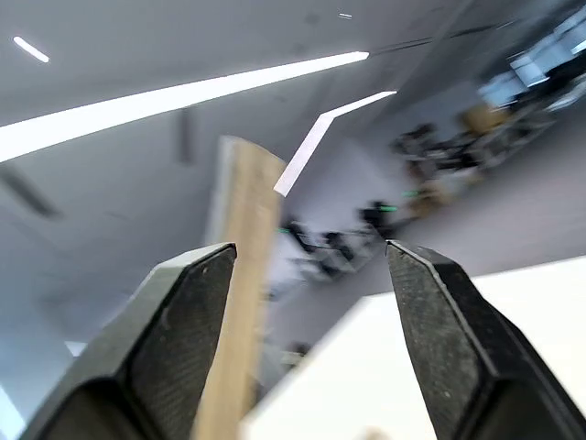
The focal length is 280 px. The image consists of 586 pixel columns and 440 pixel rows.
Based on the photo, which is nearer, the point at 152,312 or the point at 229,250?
the point at 152,312

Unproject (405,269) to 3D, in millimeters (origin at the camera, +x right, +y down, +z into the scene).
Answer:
(32, 11, 84)

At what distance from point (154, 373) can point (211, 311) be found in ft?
0.08

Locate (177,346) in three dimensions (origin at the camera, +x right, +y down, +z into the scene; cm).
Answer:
(-2.8, 2.6, 6.4)

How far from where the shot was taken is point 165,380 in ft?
0.20

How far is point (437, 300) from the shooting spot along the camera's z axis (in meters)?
0.07

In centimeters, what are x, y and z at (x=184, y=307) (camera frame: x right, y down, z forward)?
(-2.7, 1.8, 6.6)

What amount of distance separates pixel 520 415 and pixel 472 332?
0.050 feet

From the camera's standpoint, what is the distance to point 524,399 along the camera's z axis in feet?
0.16

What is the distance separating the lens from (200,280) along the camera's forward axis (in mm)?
73

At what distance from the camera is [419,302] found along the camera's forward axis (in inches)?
2.94

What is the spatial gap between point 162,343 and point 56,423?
0.02 meters

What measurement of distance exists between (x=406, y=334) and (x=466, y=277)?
0.03 meters

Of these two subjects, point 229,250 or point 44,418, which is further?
point 229,250

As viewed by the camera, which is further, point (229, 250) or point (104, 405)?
point (229, 250)

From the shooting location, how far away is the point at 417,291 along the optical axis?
0.08 meters

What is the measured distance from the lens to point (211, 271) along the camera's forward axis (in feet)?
0.27

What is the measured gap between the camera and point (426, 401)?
0.07m

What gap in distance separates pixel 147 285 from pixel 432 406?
75 millimetres

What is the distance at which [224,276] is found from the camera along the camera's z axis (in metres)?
0.09
